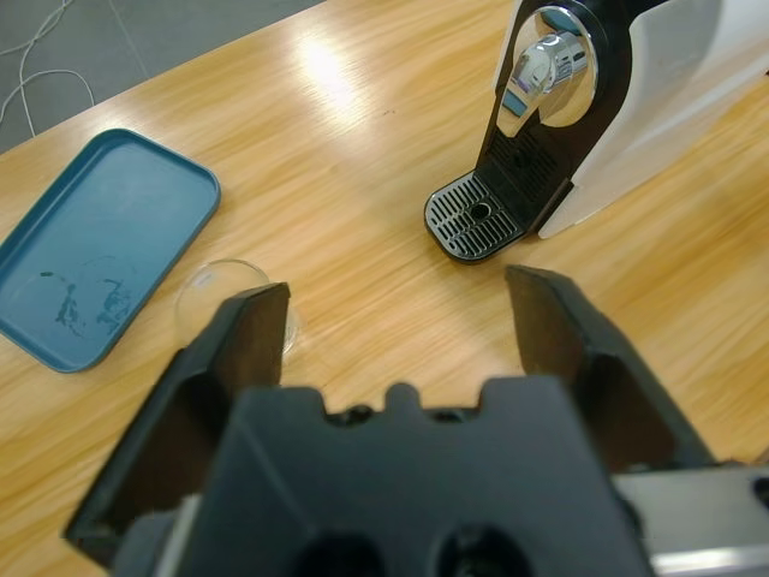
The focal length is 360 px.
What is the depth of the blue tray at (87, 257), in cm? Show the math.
Real size ≈ 24.4 cm
Edge pixels: (19, 345), (168, 149)
Apparent size = √((168 − 19)² + (345 − 149)²) = 246 px
Depth = focal length × real size / apparent size = 360 × 24.4 / 246 = 35.7 cm
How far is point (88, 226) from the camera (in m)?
0.37
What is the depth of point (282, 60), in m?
0.43
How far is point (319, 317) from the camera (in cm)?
34.4
